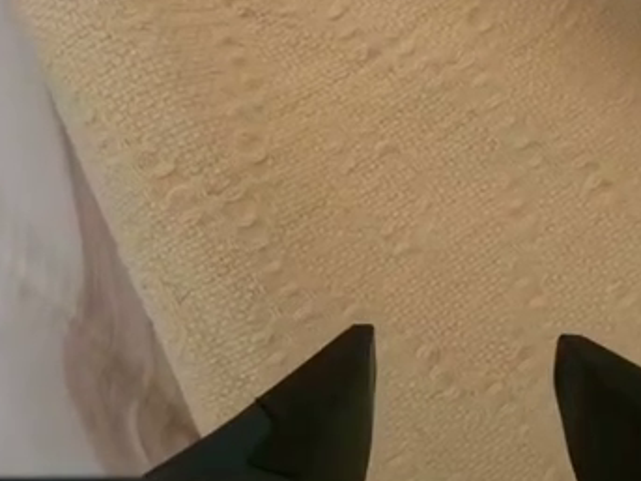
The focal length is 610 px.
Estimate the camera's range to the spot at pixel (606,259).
About 14.5 centimeters.

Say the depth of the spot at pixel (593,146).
Approximately 14.7 centimeters.

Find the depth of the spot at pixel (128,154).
16.0 centimeters from the camera.

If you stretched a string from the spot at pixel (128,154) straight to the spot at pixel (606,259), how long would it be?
Looks like 12.3 centimeters.

